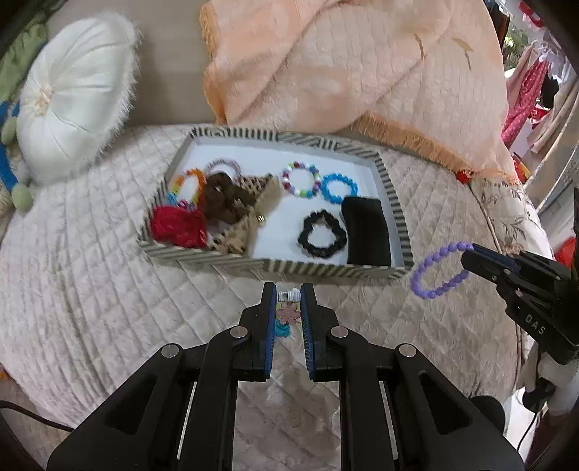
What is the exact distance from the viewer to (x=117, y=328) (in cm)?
18.2

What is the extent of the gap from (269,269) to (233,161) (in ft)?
0.622

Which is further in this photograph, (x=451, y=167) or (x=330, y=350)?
(x=451, y=167)

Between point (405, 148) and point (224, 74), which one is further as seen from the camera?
point (405, 148)

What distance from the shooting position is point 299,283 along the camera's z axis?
0.250m

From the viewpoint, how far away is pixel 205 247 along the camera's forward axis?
0.763 ft

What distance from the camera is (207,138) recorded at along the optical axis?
0.341 m

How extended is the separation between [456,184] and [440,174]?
0.220ft

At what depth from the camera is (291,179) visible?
0.333 m

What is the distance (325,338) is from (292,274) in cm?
17.9

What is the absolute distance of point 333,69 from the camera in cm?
31.2

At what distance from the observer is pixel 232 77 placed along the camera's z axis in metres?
0.313

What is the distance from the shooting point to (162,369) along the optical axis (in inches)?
2.09

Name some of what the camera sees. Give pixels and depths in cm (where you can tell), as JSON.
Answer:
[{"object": "striped tray", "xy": [274, 266], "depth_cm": 23.4}, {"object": "quilt", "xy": [90, 283]}]

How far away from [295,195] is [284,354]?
0.692ft

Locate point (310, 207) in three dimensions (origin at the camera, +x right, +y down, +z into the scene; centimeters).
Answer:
(3.3, -4.2, 30.8)

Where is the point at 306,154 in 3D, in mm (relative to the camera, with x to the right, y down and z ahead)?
(35, -144, 369)

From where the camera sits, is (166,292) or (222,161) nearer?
(166,292)
